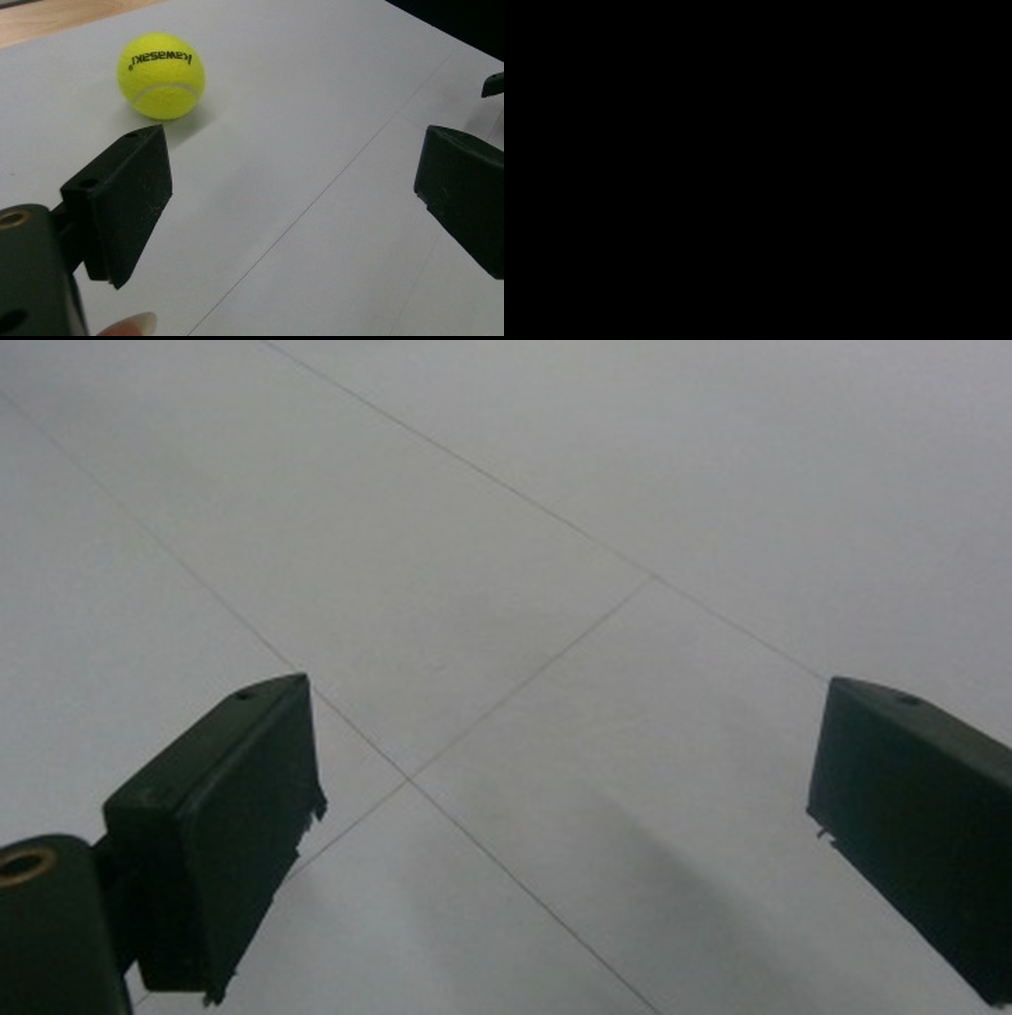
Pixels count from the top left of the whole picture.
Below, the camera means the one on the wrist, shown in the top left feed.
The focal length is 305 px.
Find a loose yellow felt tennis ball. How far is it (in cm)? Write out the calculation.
Location: (160, 73)
Edges: (131, 104), (189, 46)
Span in pixels = √((189 − 131)² + (104 − 46)²) = 82 px
True span ≈ 6.2 cm
Distance from the camera = focal length × true span / span in pixels = 305 × 6.2 / 82 = 23.1 cm
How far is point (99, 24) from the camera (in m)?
0.324
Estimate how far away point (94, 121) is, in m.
0.246
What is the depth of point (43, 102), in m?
0.247
